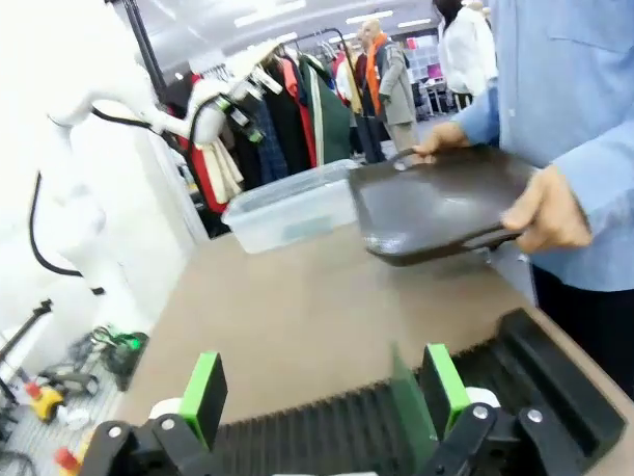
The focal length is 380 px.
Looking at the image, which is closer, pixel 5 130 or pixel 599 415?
pixel 599 415

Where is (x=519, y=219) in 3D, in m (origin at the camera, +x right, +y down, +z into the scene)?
(0.191, -0.018, 0.319)

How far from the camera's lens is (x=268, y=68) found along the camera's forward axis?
188.6 centimetres

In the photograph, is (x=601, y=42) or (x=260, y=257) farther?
(x=260, y=257)

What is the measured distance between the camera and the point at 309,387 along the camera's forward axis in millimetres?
416

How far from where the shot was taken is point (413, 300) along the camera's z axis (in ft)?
1.653

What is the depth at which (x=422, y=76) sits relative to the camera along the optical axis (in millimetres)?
7736

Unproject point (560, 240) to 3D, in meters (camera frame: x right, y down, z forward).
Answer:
(0.234, 0.001, 0.308)

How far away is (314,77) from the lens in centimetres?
182.3

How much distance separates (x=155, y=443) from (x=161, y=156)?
2226 mm

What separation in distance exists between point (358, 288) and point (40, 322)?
1.173 m

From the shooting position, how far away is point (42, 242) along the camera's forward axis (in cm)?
174.9

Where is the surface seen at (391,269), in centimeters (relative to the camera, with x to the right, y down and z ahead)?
(12.1, 5.1, 60.0)

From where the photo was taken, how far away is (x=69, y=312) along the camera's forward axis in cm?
200.9

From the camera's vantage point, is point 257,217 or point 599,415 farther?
point 257,217

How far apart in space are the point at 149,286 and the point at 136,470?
2139mm

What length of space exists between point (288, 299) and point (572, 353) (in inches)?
17.20

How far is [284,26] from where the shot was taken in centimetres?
585.4

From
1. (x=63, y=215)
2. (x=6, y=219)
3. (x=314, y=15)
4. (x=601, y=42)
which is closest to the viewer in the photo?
(x=601, y=42)

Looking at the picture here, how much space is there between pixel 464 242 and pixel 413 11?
7.685 m

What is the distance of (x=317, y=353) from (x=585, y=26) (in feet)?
1.713

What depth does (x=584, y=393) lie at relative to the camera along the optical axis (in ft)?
0.735

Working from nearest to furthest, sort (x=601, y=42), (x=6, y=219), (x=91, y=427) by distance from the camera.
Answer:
(x=601, y=42) < (x=91, y=427) < (x=6, y=219)
